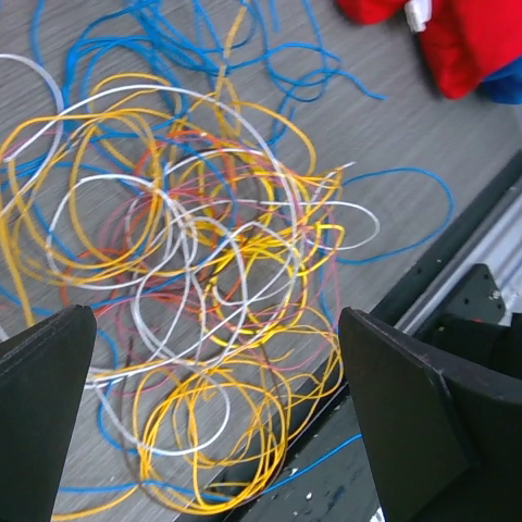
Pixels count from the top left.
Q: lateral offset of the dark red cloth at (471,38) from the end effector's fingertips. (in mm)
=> Right: 216 mm
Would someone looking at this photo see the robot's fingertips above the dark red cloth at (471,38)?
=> No
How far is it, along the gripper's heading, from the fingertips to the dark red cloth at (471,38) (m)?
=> 0.295 m
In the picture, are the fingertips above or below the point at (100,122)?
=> Below
